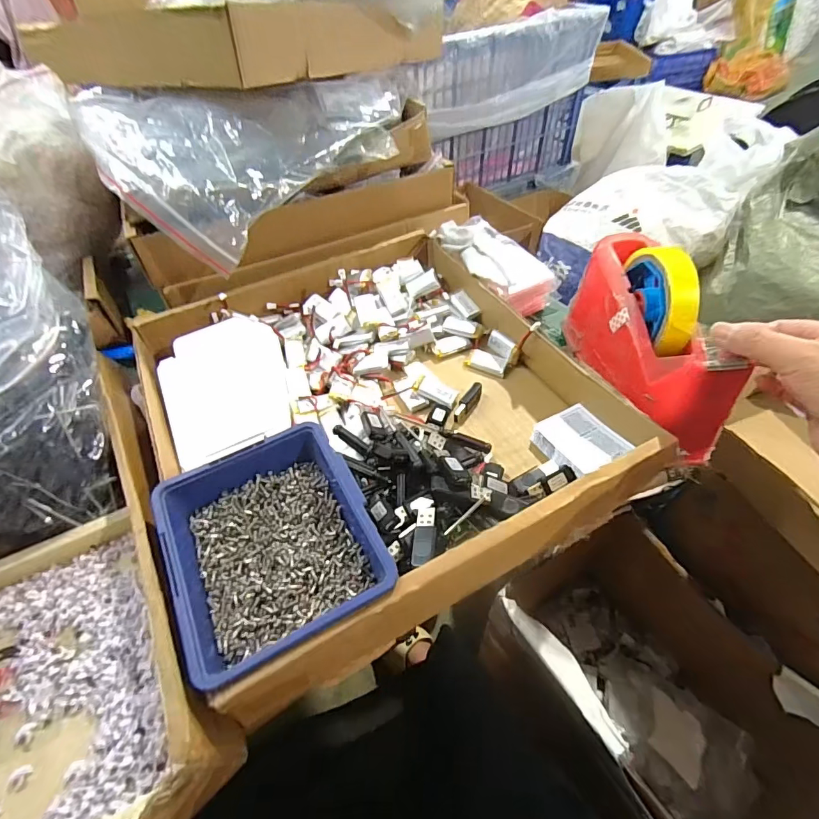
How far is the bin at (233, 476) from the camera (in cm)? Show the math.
Edge pixels: (184, 663), (395, 562)
True size ≈ 15.8 cm
Size in pixels = √((395 − 184)² + (663 − 562)²) = 234 px
Focal length ≈ 450 px
Distance from the camera = focal length × true size ÷ size in pixels = 450 × 15.8 ÷ 234 = 30.4 cm
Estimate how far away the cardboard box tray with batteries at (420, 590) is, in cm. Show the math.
Edge pixels: (211, 705), (674, 441)
True size ≈ 48.4 cm
Size in pixels = √((674 − 211)² + (705 − 441)²) = 533 px
Distance from the camera = focal length × true size ÷ size in pixels = 450 × 48.4 ÷ 533 = 40.9 cm
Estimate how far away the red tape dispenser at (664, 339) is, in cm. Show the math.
Edge pixels: (587, 263), (734, 404)
True size ≈ 17.2 cm
Size in pixels = √((734 − 587)² + (404 − 263)²) = 204 px
Distance from the camera = focal length × true size ÷ size in pixels = 450 × 17.2 ÷ 204 = 37.9 cm
